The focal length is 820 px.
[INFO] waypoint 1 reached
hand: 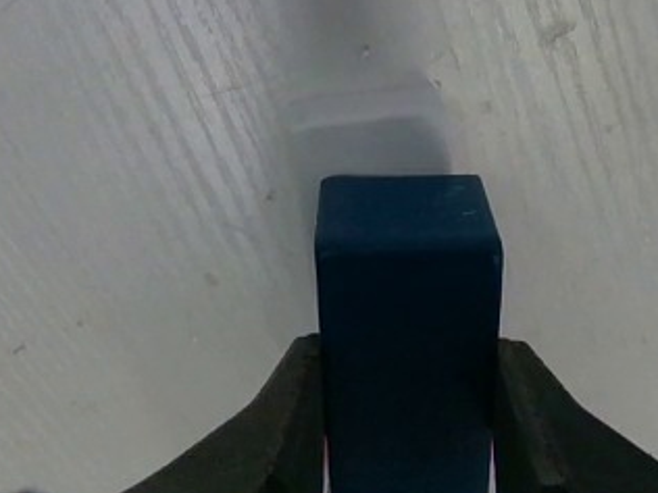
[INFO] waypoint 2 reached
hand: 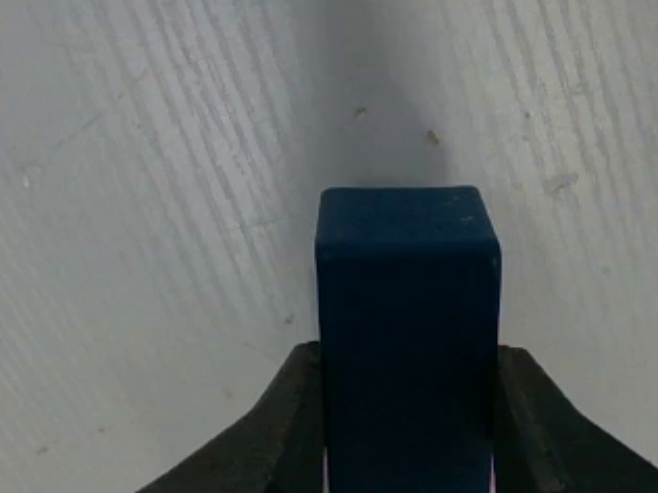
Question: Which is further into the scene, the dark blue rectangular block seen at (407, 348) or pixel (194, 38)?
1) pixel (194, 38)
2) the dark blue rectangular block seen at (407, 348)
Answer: 1

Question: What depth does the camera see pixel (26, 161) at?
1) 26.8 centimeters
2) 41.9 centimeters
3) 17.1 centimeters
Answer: 3

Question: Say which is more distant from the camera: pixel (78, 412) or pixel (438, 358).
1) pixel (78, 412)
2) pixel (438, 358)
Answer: 1

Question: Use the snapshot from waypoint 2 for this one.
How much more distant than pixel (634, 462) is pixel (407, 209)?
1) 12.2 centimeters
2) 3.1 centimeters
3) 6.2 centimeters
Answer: 3

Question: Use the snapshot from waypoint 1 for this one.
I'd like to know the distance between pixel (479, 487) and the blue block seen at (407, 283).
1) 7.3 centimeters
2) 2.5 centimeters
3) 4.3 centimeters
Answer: 3

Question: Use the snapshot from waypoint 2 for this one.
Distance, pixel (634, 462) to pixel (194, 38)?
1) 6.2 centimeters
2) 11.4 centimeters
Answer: 2

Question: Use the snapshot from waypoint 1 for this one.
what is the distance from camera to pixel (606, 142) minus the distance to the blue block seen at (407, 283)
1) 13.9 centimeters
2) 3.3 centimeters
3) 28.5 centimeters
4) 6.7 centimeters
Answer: 2

